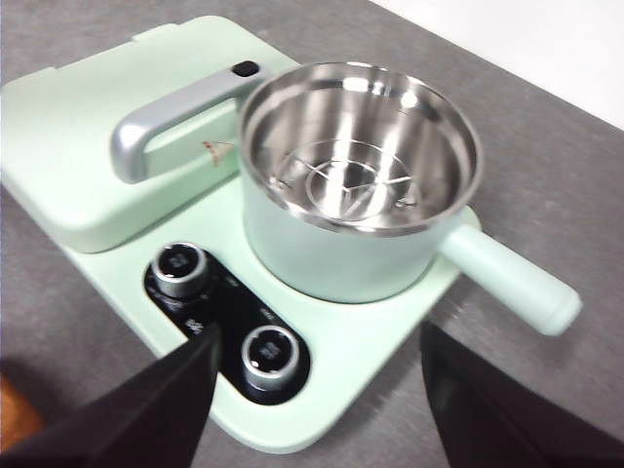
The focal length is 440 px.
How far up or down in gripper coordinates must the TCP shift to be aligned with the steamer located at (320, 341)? 0.097 metres down
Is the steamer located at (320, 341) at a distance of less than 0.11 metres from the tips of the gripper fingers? no
